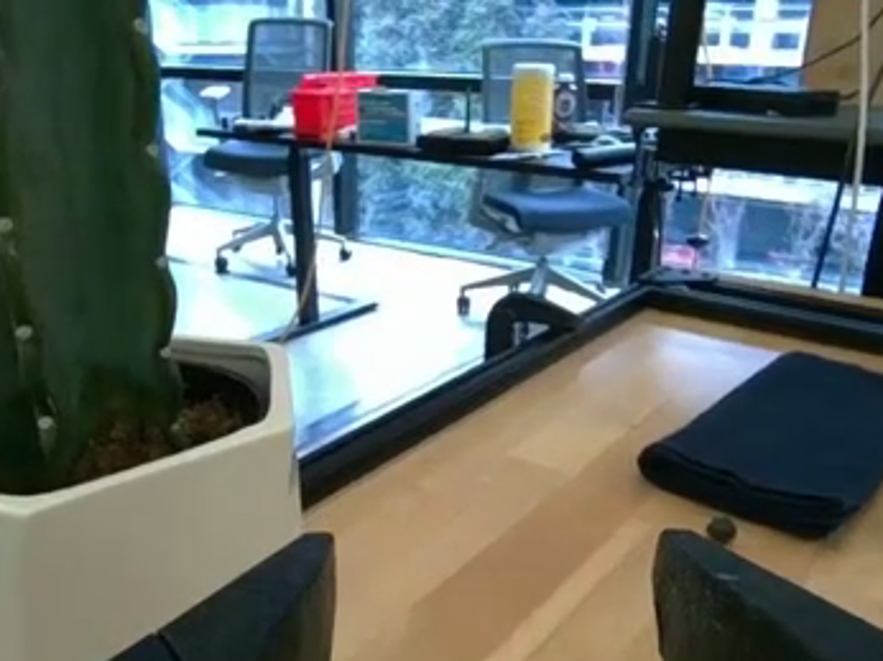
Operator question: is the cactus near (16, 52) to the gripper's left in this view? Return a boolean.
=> true
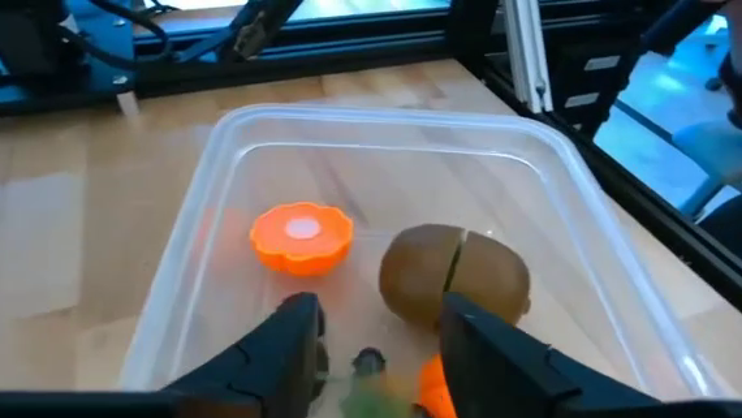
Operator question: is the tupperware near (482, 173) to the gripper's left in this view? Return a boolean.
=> false
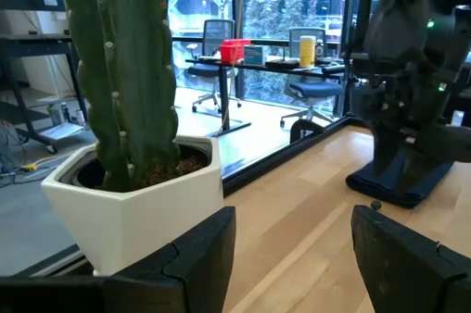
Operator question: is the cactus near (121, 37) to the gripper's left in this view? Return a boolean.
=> true
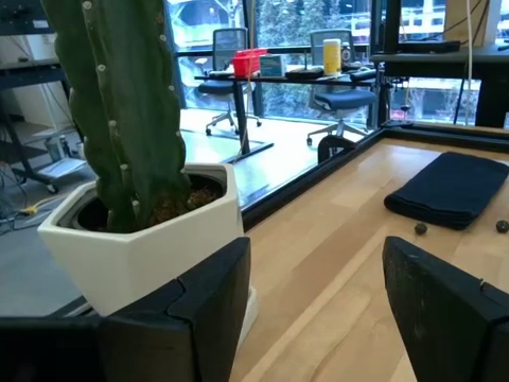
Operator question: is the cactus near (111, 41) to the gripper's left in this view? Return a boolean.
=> true
